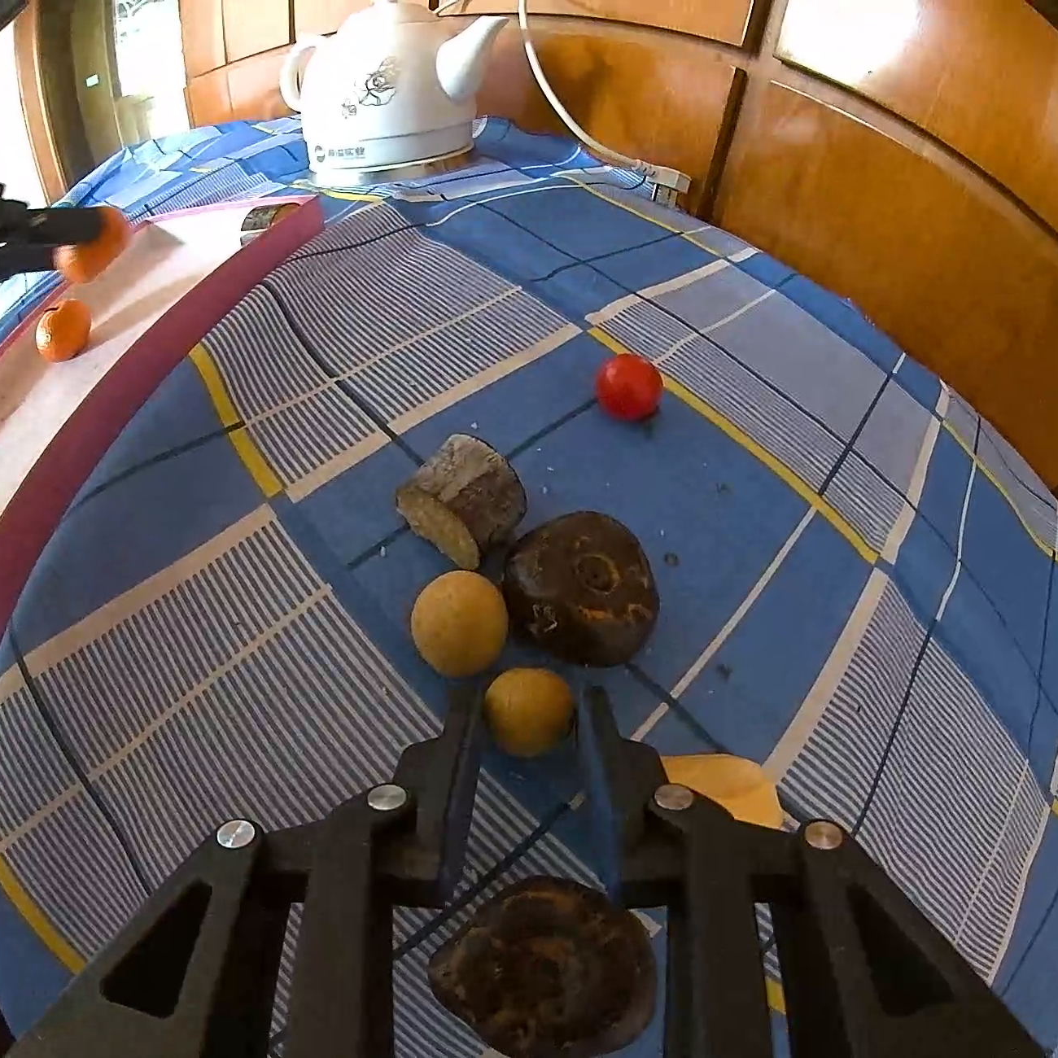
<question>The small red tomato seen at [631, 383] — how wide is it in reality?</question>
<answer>2.6 cm</answer>
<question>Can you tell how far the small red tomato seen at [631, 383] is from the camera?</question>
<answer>17.5 cm</answer>
